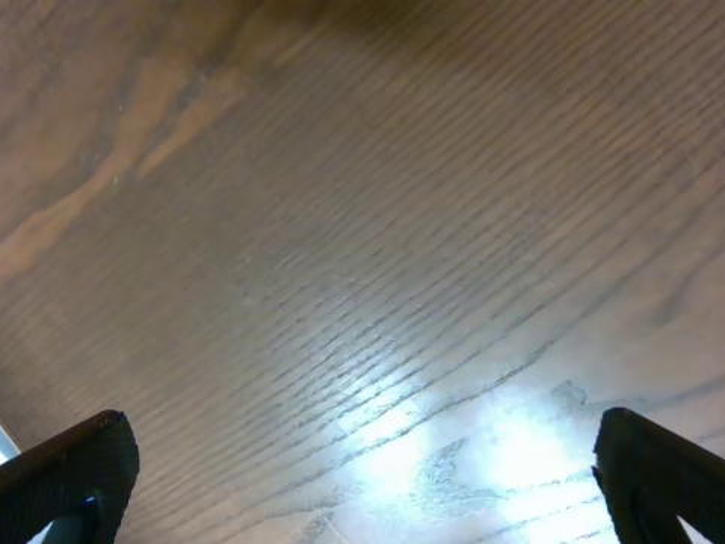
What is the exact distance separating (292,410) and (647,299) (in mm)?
164

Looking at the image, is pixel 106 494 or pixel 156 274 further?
pixel 156 274

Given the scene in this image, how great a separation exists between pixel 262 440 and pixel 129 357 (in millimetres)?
75

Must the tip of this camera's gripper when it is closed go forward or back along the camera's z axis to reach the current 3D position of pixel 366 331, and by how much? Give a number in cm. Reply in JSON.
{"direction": "forward", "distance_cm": 12.4}

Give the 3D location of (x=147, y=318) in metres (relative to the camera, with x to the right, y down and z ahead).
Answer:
(-0.100, 0.021, 0.226)

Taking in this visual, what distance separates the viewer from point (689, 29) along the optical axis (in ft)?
0.591

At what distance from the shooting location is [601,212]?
7.82 inches

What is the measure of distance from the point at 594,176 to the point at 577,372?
0.085m

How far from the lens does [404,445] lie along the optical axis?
0.761 feet

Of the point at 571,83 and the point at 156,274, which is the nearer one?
the point at 571,83

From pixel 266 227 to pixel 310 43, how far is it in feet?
0.250

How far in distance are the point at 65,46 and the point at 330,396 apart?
18.8 cm

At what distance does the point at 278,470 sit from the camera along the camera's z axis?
0.241m

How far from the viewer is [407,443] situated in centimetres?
23.2

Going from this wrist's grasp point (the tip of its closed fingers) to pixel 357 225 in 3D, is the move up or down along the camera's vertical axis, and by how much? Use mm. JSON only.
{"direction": "up", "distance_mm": 54}

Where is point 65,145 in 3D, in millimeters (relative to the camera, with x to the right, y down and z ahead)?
(-128, -54, 208)

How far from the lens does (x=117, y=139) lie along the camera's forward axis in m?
0.206

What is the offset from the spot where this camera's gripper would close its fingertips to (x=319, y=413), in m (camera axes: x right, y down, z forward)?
(-0.019, 0.032, 0.136)

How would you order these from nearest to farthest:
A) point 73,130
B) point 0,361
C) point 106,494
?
point 106,494 < point 73,130 < point 0,361

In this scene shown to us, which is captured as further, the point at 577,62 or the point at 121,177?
the point at 121,177

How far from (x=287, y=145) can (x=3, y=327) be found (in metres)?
0.166

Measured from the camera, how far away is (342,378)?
0.226 meters

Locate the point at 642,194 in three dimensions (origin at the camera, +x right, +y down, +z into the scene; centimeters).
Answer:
(11.2, -3.1, 19.6)

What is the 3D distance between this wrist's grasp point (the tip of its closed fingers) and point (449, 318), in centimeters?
12.7

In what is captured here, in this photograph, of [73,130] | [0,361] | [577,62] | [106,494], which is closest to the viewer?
[106,494]

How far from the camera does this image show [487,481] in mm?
234

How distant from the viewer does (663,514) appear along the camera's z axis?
0.081m
